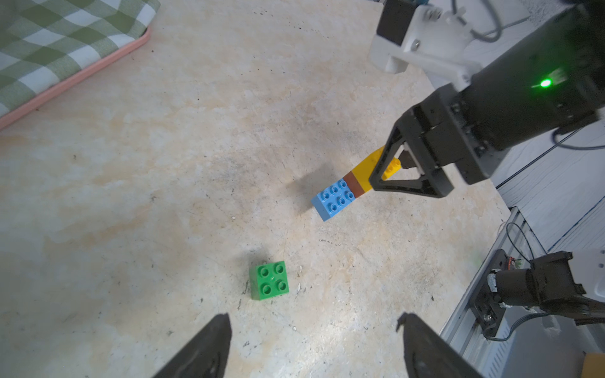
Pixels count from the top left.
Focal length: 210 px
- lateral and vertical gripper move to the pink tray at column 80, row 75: Left 0.24 m and up 0.10 m
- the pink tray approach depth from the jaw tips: 0.19 m
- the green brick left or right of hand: Left
